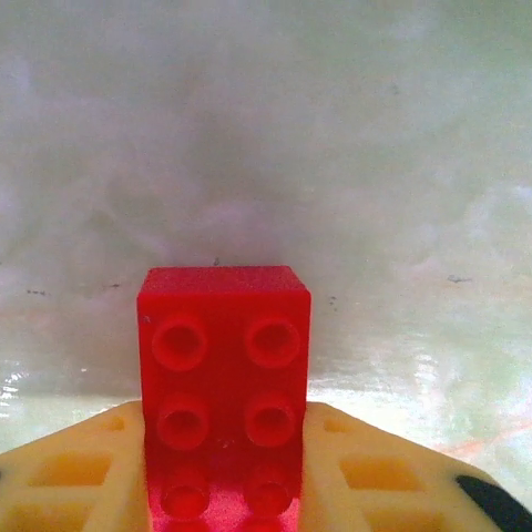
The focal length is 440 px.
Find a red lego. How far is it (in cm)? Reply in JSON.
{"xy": [224, 331], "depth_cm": 7.8}
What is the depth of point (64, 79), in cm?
8.7
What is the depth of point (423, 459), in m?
0.067
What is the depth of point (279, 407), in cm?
7.8
